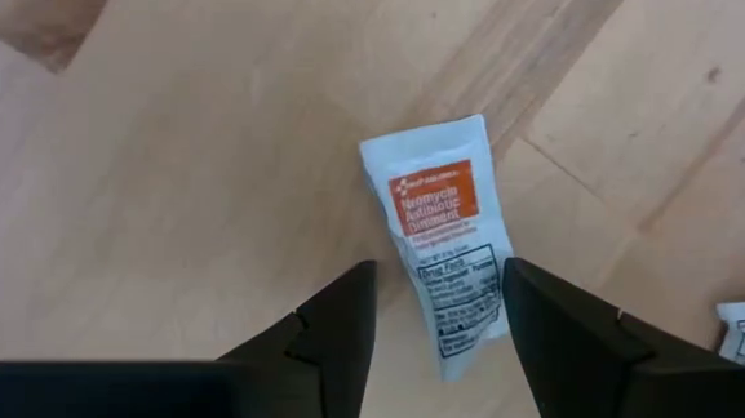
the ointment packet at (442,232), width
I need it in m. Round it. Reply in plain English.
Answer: roughly 0.03m
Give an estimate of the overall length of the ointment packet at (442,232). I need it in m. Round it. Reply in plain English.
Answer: My estimate is 0.06m.
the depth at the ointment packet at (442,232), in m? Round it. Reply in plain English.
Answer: About 0.11m.
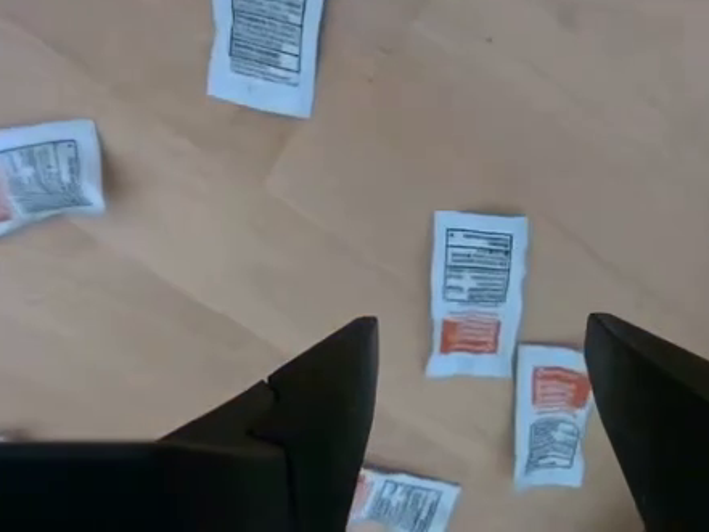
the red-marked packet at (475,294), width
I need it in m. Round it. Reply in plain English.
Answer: roughly 0.03m
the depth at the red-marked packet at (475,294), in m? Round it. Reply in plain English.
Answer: About 0.18m.
